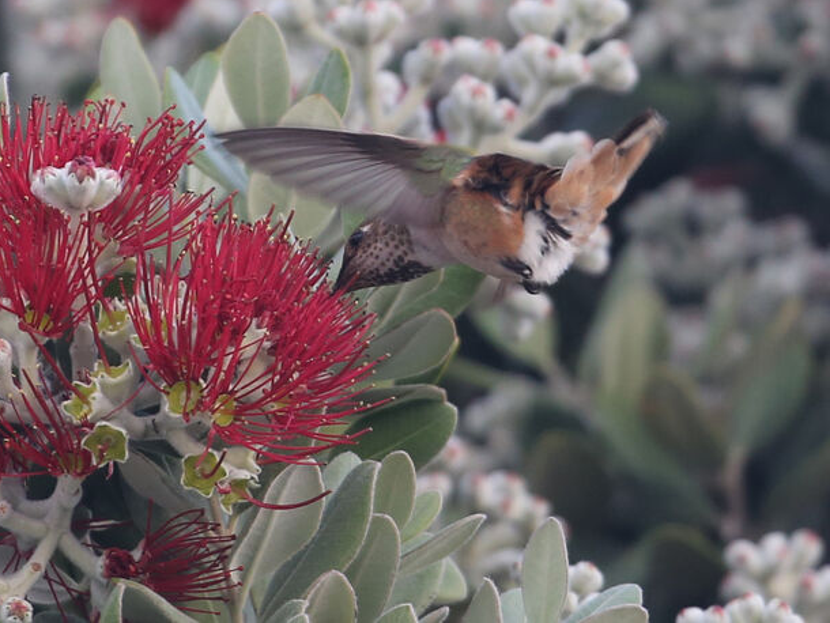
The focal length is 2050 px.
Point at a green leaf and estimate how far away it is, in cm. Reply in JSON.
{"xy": [328, 537], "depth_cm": 33.2}
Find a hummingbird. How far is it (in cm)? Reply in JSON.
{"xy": [451, 200], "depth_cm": 40.6}
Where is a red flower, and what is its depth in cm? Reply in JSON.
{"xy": [55, 211], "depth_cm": 33.1}
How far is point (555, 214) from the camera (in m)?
0.407
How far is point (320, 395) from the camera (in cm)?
33.5
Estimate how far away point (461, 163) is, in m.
0.412
